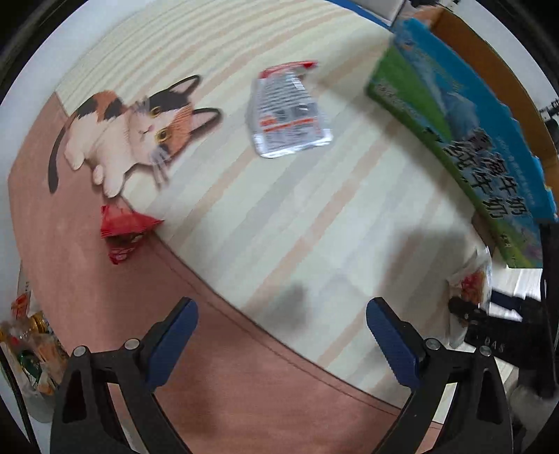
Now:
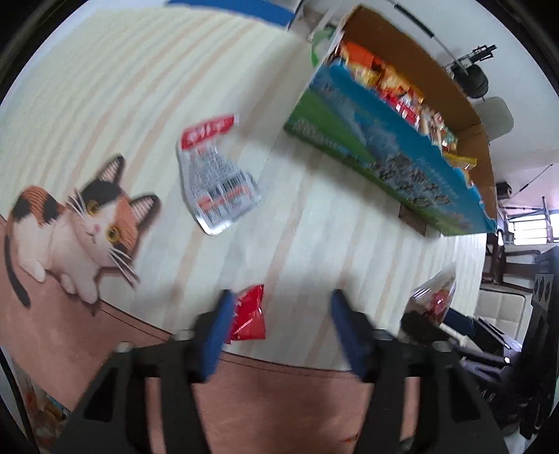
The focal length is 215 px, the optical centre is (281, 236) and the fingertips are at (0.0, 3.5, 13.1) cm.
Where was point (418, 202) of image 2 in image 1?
[493, 207]
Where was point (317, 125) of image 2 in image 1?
[397, 88]
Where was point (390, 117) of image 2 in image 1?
[470, 80]
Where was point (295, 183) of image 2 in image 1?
[368, 139]
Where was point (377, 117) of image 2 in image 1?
[457, 79]
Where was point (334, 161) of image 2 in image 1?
[413, 136]
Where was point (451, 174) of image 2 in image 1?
[530, 166]
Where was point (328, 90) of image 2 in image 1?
[409, 44]
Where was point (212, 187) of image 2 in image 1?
[280, 109]
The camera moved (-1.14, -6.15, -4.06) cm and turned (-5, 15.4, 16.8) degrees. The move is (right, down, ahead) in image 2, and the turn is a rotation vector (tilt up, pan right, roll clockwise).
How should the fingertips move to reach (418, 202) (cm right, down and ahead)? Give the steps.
Match in image 1: (493, 207)
Lens distortion: too large to triangulate
Depth by eye ~ 23.7 cm
Right of the camera ~ 17.8 cm
Down from the camera ~ -4.4 cm
From the fingertips = (right, down, depth) - fingertips = (17.8, -4.4, 23.7) - (0.0, 3.5, 13.1) = (17.8, -7.9, 10.6) cm
Is that point where the fingertips would close? no
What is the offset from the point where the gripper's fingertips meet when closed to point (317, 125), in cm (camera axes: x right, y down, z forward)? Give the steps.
Match in image 1: (397, 88)
Lens distortion: too large to triangulate
Depth by eye ~ 18.2 cm
Right of the camera ~ 3.4 cm
Down from the camera ~ -10.5 cm
From the fingertips = (right, down, depth) - fingertips = (3.4, -10.5, 18.2) - (0.0, 3.5, 13.1) = (3.4, -14.0, 5.1) cm
Is that point where the fingertips would close? no
